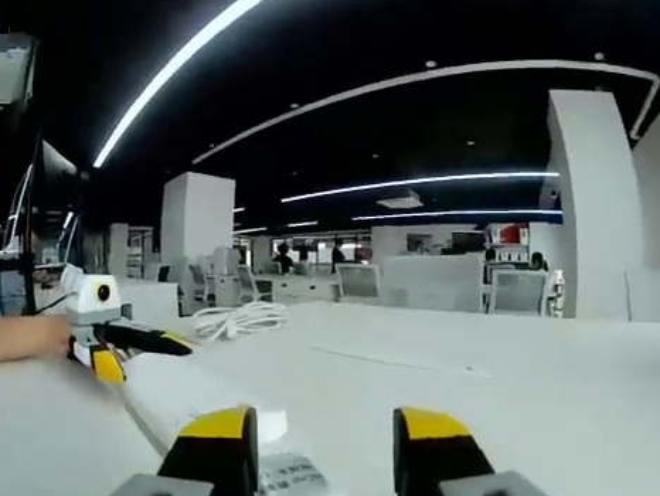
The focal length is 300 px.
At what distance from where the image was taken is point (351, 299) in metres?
2.76

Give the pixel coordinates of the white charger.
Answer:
(292, 495)

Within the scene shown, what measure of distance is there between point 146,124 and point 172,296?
2.70m

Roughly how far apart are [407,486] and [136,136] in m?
4.75

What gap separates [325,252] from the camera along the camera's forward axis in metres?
4.98

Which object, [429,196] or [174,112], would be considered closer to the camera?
[174,112]

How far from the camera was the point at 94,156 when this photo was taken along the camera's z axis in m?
3.60

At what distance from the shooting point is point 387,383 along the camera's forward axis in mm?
337

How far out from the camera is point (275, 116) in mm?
3446

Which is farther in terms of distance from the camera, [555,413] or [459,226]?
[459,226]

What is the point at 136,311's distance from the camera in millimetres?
1818

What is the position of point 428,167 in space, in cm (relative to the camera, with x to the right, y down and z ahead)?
(162.6, -136.1, 468.5)

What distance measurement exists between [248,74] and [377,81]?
4.215 feet

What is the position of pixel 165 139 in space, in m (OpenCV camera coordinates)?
(-2.405, -1.671, 3.744)

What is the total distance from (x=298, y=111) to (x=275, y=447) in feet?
11.69

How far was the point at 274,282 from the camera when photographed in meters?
3.33

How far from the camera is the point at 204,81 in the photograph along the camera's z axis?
2619 millimetres

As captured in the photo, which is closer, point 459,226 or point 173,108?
point 173,108
